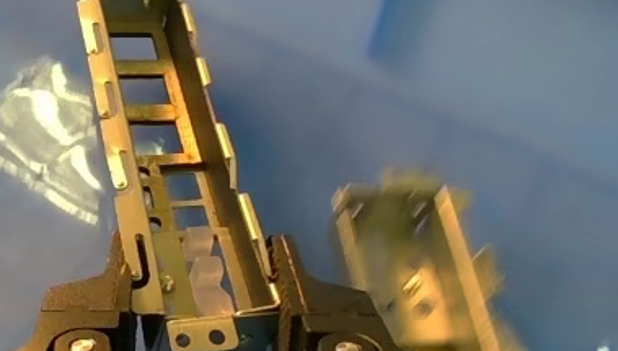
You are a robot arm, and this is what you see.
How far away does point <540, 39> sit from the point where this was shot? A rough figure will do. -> approx. 22 cm
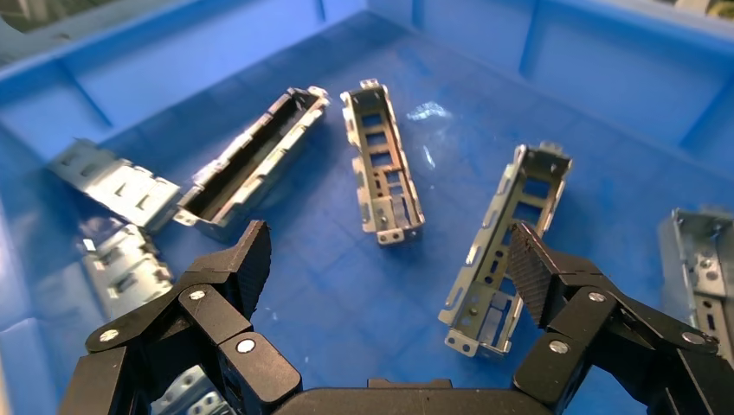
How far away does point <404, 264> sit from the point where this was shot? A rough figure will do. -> approx. 21 cm
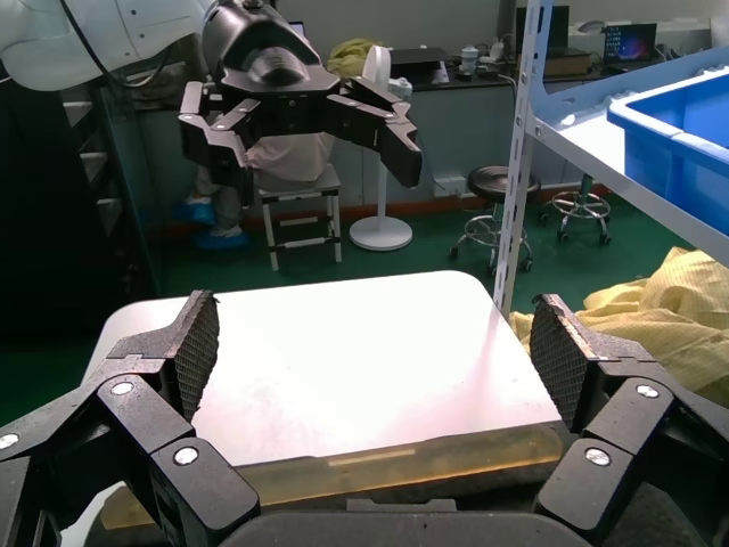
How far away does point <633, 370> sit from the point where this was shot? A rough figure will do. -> approx. 11 cm
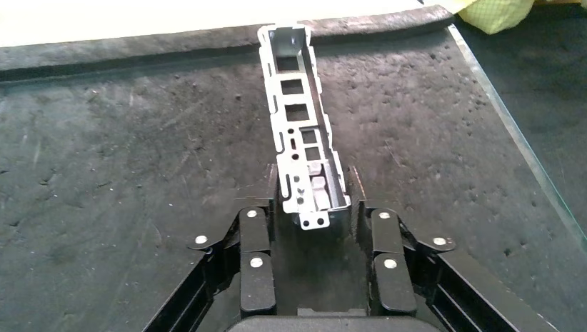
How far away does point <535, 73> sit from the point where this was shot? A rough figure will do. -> approx. 35 cm
